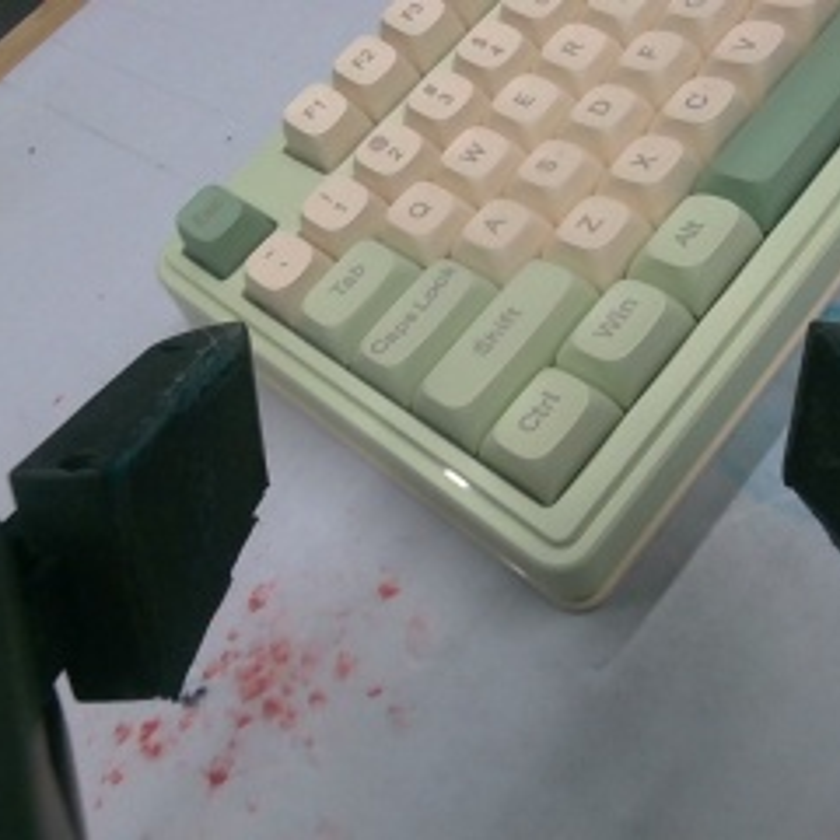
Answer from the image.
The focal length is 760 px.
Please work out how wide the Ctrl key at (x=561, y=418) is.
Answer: 2.1 cm
